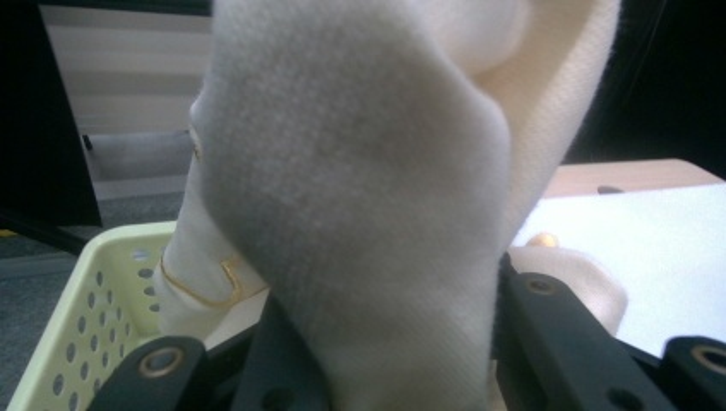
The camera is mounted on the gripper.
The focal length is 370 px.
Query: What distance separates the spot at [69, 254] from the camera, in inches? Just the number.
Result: 44.4
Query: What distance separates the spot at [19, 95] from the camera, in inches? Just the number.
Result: 33.1
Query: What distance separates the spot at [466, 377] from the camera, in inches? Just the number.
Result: 2.7
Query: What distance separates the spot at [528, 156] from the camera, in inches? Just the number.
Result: 2.7
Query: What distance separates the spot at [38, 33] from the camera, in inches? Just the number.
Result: 31.2
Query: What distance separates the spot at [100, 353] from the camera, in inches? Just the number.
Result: 7.6
